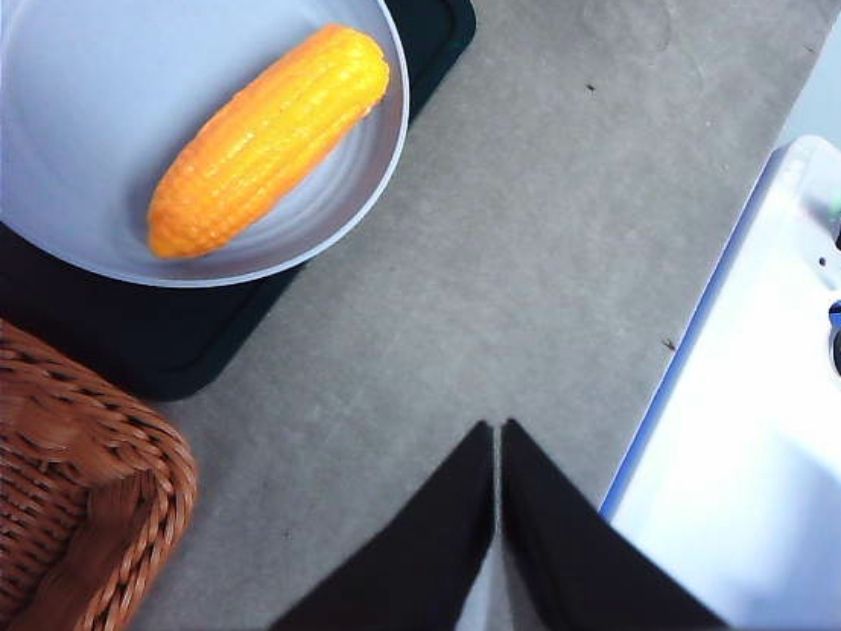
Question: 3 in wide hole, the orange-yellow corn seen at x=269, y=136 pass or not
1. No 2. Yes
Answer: 2

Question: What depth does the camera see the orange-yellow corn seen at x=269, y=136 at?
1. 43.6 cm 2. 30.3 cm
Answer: 2

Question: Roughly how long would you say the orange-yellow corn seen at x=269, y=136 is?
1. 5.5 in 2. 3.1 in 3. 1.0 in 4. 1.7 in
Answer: 1

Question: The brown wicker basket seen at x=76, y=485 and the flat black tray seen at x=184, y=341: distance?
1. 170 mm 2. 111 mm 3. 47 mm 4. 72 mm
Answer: 4

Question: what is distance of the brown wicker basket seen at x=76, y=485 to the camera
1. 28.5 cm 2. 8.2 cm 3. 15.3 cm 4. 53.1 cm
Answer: 1

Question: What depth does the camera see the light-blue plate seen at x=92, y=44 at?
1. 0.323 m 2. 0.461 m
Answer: 1

